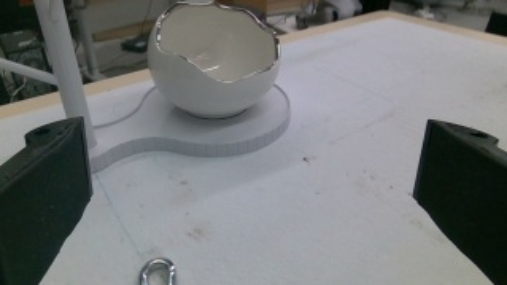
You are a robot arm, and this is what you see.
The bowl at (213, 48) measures 12.9 cm across.
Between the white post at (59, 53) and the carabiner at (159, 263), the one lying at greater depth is the white post.
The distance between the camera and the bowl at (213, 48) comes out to 40.5 cm.
